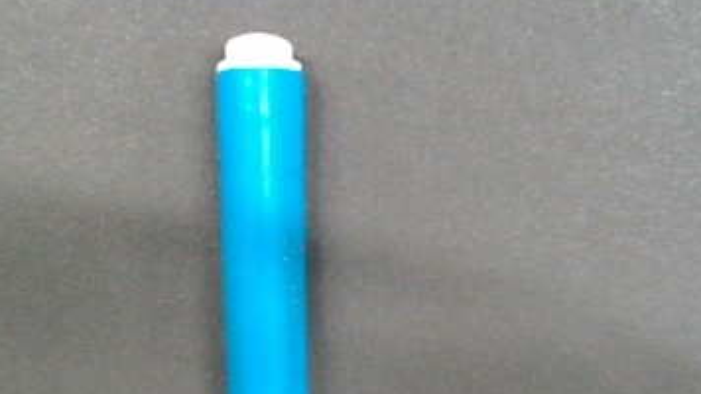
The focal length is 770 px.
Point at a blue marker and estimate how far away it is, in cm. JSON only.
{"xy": [256, 75], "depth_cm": 12.9}
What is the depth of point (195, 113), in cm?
14.5
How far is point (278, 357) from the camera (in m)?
0.139
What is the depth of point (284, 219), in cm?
13.5
